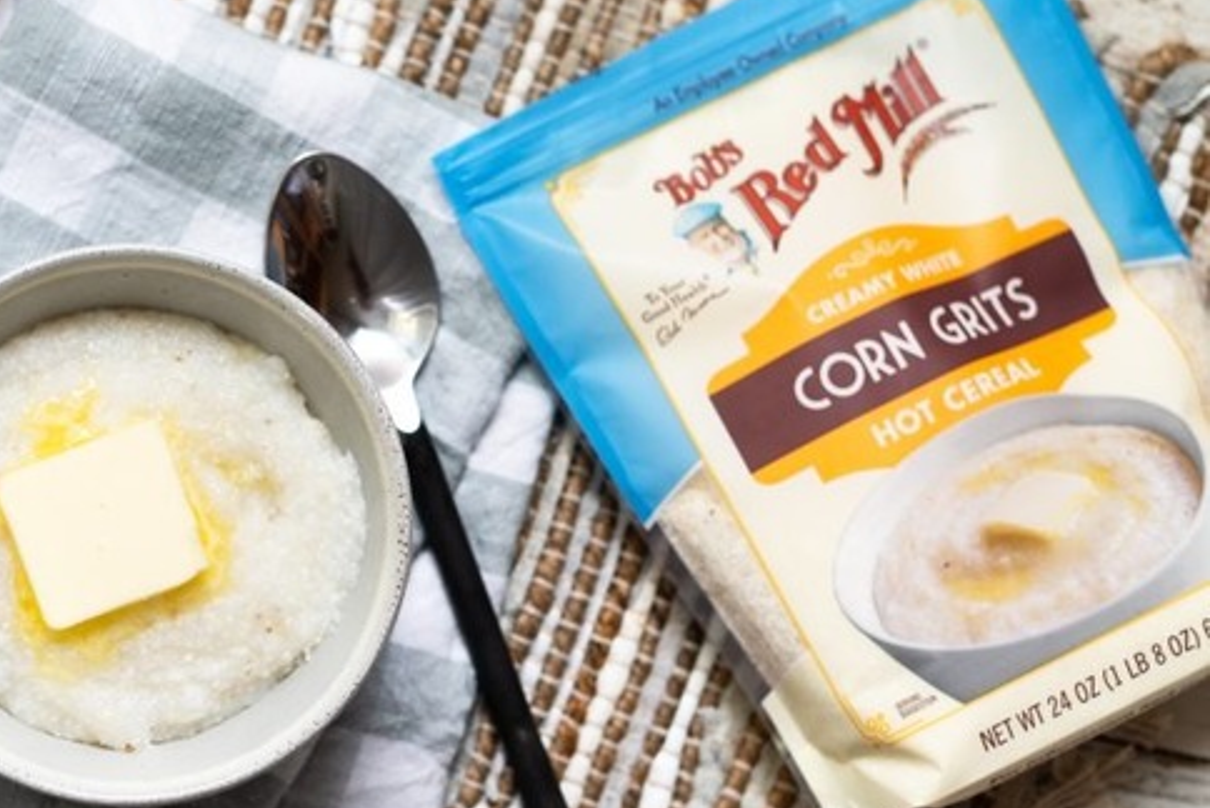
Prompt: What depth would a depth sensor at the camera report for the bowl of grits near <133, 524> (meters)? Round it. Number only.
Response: 0.72

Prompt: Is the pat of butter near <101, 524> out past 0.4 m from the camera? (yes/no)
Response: Yes

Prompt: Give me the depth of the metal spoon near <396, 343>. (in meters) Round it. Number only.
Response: 0.79

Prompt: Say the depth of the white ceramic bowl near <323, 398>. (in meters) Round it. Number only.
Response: 0.75

